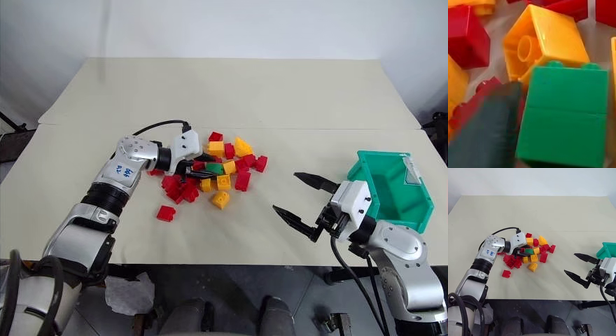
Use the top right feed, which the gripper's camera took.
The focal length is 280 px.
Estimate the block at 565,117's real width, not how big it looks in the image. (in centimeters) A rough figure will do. 3 centimeters
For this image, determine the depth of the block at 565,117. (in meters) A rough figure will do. 0.10 meters
